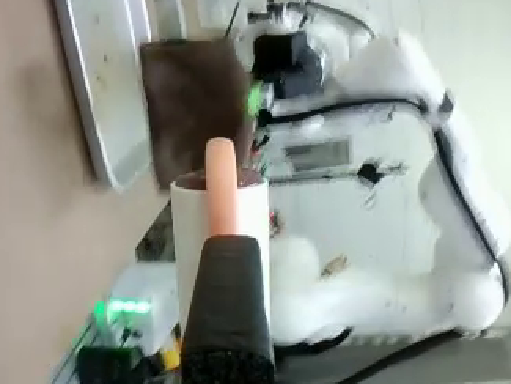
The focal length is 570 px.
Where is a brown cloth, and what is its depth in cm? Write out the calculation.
Position in the image: (197, 82)
Endpoints: (149, 116), (246, 104)
Size in pixels = √((246 − 149)² + (116 − 104)²) = 98 px
Physical size ≈ 10.0 cm
Depth = focal length × physical size ÷ size in pixels = 570 × 10.0 ÷ 98 = 58.2 cm
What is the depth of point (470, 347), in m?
3.977
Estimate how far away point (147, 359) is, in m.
1.119
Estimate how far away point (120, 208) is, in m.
0.811
